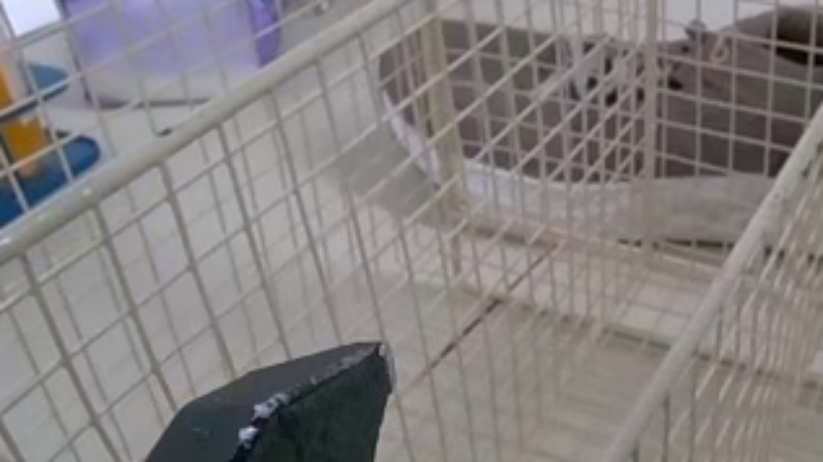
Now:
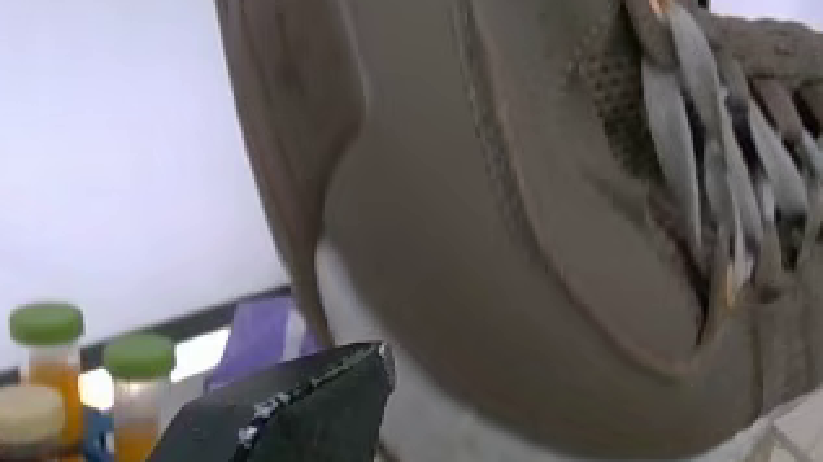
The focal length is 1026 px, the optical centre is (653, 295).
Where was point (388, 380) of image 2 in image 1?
on the gripper
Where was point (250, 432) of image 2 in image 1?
on the gripper
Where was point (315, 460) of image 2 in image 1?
on the gripper
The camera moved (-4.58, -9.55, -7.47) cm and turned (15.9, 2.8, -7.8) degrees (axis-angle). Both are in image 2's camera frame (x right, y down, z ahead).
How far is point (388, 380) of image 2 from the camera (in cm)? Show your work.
Same point in image 1: it moves with the camera, so can't triangulate
Depth ≈ 10.0 cm
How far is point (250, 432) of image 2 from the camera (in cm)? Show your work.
Same point in image 1: it moves with the camera, so can't triangulate
Depth ≈ 7.1 cm
